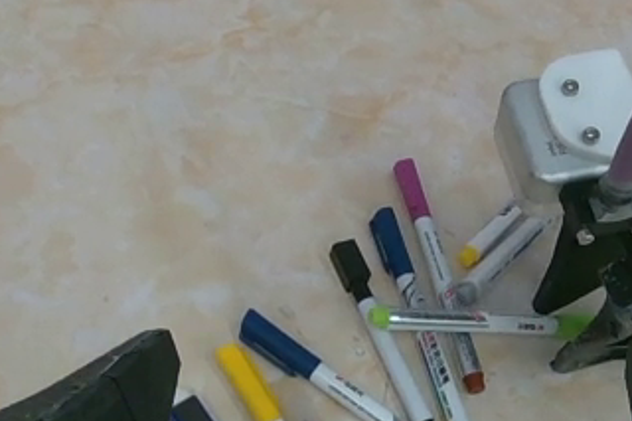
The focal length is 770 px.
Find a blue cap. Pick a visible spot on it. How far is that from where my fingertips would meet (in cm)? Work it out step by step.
Where the fingertips would meet: at (404, 354), depth ≈ 14.9 cm
Blue cap: at (263, 336), depth ≈ 35.1 cm
Forward = object depth - fingertip depth = 35.1 - 14.9 = 20.2 cm
Right of the fingertips ≈ -6.2 cm
Down from the fingertips ≈ 1.8 cm
Distance = √(forward² + right² + down²) = √(20.2² + (-6.2)² + 1.8²) = 21.2 cm
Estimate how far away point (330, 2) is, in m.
0.511
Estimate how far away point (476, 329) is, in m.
0.384
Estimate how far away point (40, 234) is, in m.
0.362
